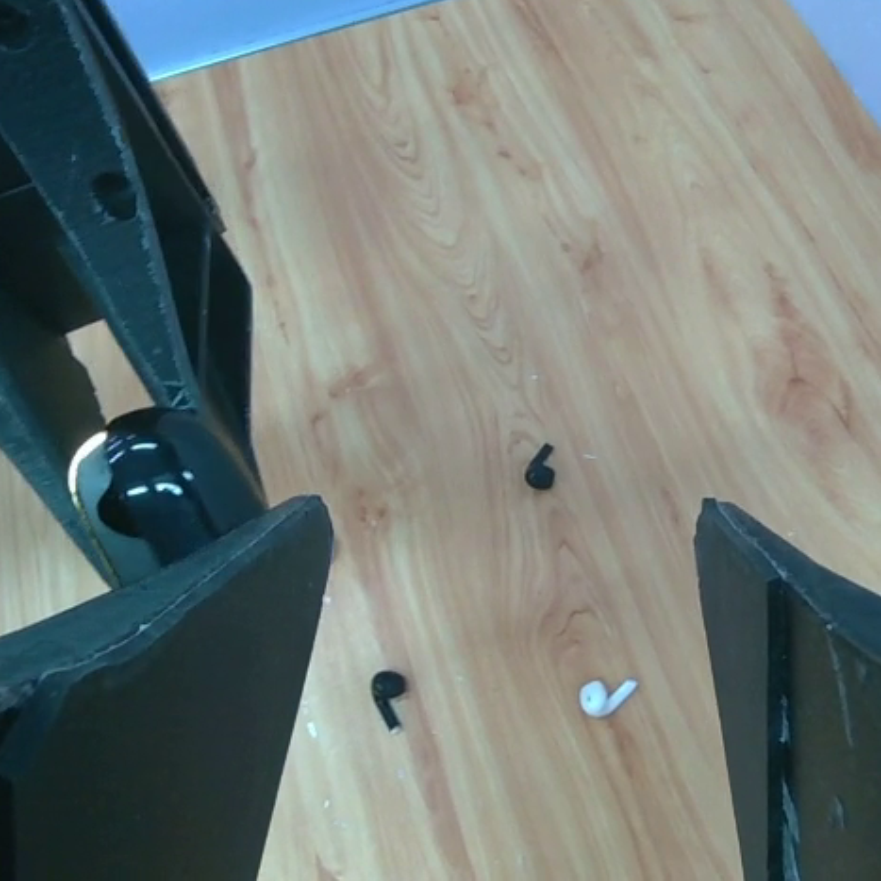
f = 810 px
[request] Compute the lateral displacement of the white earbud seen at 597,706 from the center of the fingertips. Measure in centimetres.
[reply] 3.7 centimetres right.
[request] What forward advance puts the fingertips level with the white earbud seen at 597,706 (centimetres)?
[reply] 7.7 centimetres.
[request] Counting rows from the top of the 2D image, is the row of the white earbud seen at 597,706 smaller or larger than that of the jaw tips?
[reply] Larger.
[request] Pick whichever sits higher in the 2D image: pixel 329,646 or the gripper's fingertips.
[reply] The gripper's fingertips.
